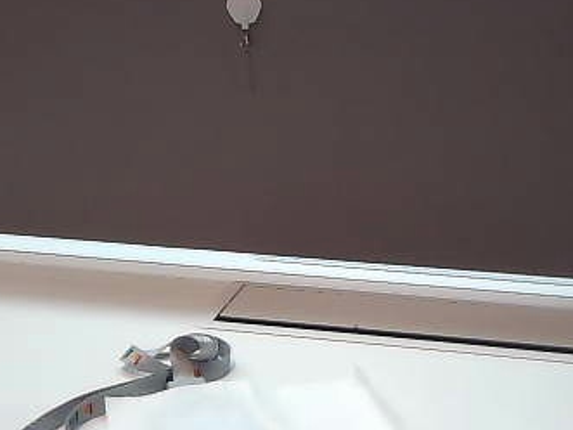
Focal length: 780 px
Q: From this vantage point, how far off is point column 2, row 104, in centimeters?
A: 79.1 centimeters
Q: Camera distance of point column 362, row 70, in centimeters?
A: 70.4 centimeters
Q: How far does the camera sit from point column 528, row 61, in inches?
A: 26.4 inches
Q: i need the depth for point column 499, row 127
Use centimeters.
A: 69.1 centimeters
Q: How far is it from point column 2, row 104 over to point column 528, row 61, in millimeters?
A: 491 millimeters
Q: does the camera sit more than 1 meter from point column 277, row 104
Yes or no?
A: no
